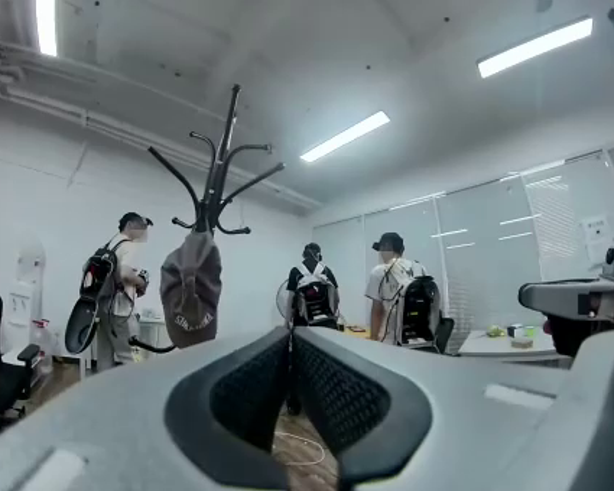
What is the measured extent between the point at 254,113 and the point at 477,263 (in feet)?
12.817

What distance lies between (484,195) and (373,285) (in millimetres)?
2139

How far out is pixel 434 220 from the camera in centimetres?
280.6

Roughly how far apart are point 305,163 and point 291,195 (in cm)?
71.6

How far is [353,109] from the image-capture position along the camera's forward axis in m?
3.023

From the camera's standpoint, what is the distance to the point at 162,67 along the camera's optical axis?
6.729 ft

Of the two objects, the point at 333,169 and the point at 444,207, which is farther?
the point at 333,169

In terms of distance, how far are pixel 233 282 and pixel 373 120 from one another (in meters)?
2.965

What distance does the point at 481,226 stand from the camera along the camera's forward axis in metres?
2.366

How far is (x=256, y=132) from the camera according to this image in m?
3.616

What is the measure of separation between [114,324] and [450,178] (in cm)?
415.9

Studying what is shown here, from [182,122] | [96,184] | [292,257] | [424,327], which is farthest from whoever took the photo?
[292,257]

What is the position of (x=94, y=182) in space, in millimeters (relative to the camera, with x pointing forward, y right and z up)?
(2021, -2745, 750)

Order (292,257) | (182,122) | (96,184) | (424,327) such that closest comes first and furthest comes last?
(424,327) → (96,184) → (182,122) → (292,257)

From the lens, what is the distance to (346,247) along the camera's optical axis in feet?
12.234

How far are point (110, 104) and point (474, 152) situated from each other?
5.242 m

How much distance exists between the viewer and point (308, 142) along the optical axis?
3.839m

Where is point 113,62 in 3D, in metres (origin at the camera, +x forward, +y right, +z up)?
(1.691, -2.624, 2.439)

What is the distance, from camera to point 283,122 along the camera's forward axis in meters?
3.370

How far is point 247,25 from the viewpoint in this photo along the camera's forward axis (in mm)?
1714

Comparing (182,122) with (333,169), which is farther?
(333,169)

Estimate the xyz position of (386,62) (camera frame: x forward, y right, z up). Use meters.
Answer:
(2.172, 1.071, 2.305)

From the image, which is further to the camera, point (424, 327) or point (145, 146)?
point (145, 146)
